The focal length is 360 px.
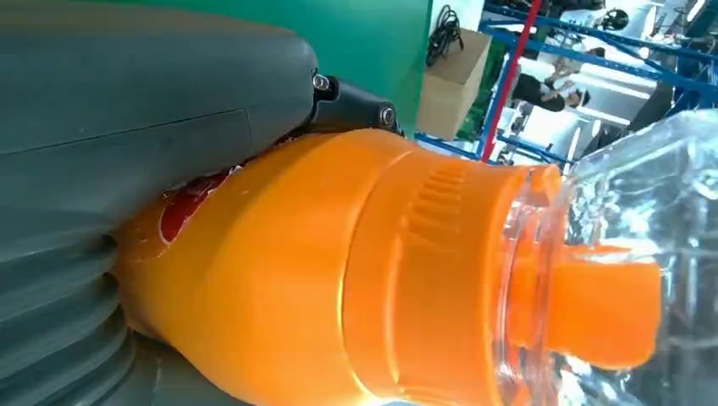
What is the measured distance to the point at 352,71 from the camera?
0.555 m

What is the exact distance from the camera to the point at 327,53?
47.7cm
